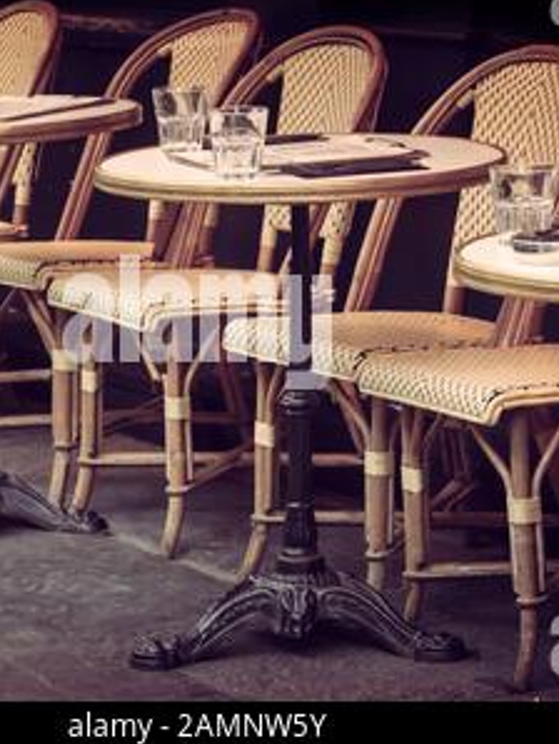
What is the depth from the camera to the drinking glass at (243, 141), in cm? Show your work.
Opposite edges: (239, 104), (239, 177)
Physical size across the line of sight ≈ 13.1 cm
Size in pixels = 177 − 104 = 73 px
Focal length ≈ 2430 px
Distance from the camera = focal length × physical size ÷ size in pixels = 2430 × 13.1 ÷ 73 = 436.1 cm
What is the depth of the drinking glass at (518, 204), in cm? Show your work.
Opposite edges: (520, 162), (520, 235)
Physical size across the line of sight ≈ 11.8 cm
Size in pixels = 235 − 162 = 73 px
Distance from the camera = focal length × physical size ÷ size in pixels = 2430 × 11.8 ÷ 73 = 392.8 cm
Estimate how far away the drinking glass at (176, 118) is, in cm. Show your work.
Opposite edges: (179, 86), (179, 151)
Physical size across the line of sight ≈ 12.6 cm
Size in pixels = 151 − 86 = 65 px
Distance from the camera = focal length × physical size ÷ size in pixels = 2430 × 12.6 ÷ 65 = 471.0 cm
